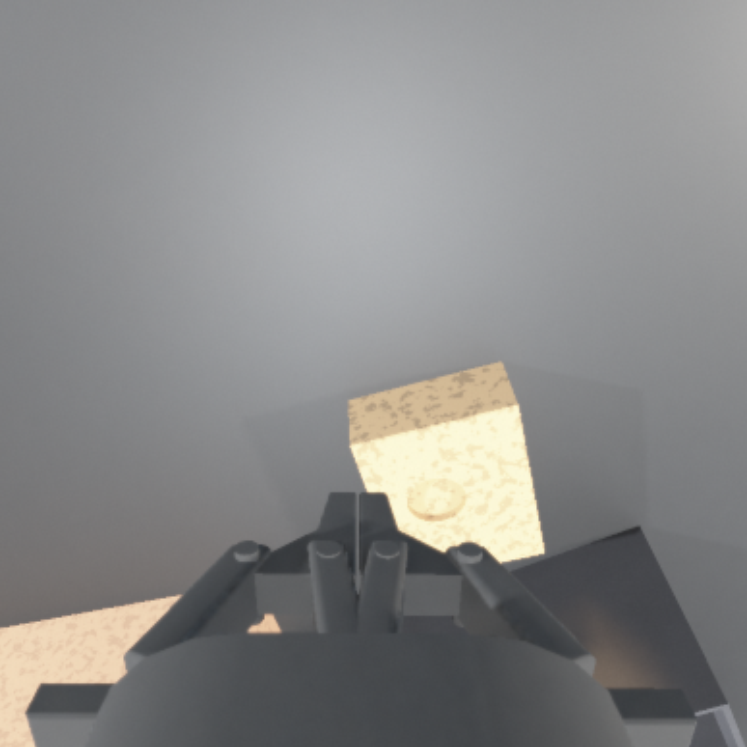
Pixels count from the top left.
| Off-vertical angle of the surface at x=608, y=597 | 0 deg |
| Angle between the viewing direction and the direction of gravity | 33 deg |
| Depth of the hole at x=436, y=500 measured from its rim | 0.3 cm |
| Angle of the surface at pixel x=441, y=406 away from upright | 0 deg |
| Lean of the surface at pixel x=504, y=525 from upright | 90 deg |
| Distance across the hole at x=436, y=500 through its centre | 1.9 cm |
